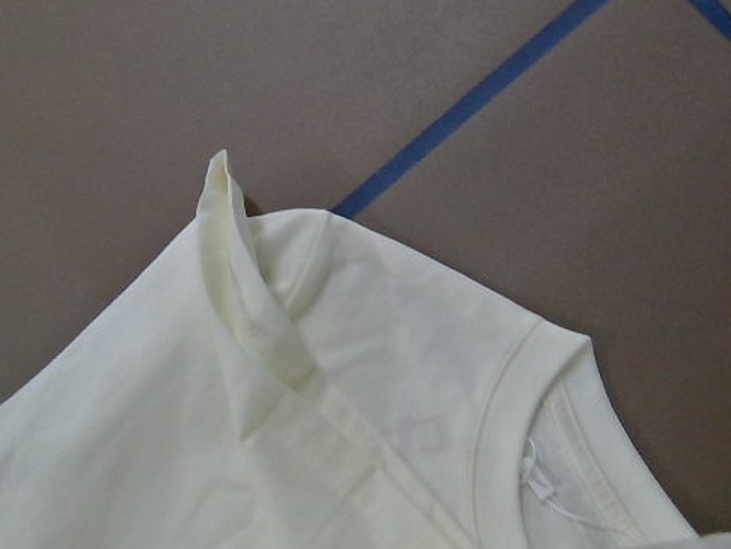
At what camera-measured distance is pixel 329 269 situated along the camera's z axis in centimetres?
32.9

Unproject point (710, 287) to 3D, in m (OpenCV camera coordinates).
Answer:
(0.147, 0.005, 0.294)

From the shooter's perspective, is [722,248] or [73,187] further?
[73,187]

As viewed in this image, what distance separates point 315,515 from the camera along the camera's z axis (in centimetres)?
31.7

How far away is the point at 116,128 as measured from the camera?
37.3 centimetres

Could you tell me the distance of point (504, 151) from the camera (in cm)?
32.3

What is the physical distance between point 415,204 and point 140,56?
0.172 m

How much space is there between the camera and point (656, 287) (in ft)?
0.981

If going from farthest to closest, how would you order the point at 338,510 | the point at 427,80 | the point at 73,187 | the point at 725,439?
the point at 73,187 → the point at 427,80 → the point at 338,510 → the point at 725,439

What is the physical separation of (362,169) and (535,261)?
9.4 cm

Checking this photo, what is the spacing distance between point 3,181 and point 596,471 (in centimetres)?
33.7

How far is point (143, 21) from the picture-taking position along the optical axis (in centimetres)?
38.0

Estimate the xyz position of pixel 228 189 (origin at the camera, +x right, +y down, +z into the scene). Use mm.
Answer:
(-67, -41, 342)

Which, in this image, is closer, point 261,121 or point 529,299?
point 529,299

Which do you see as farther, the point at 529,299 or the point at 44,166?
the point at 44,166

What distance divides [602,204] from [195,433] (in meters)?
0.218

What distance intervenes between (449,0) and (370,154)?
8.4cm

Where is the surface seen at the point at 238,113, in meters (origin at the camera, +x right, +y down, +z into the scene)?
(-0.064, -0.081, 0.358)

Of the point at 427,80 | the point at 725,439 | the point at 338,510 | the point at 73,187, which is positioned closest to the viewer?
the point at 725,439

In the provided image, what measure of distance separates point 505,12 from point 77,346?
26.8 centimetres

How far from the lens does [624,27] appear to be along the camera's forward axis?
0.319 meters

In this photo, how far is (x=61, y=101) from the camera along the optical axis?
15.14 inches

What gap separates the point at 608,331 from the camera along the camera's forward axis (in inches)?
11.86
